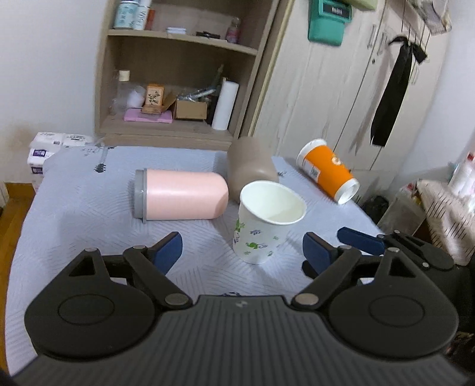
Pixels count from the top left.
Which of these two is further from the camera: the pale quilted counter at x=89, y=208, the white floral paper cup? The pale quilted counter
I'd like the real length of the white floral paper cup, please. About 3.8 in
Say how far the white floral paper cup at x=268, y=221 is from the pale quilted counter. About 8.8 in
